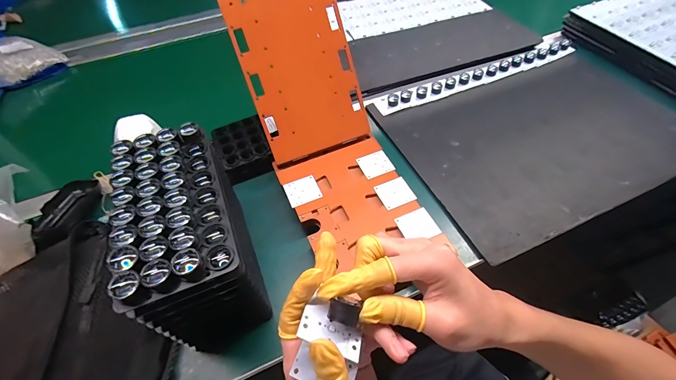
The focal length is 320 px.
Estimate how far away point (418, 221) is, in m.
0.420
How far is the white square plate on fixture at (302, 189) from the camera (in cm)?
46.3
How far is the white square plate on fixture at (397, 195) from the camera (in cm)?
45.5
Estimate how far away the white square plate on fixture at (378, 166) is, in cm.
48.6
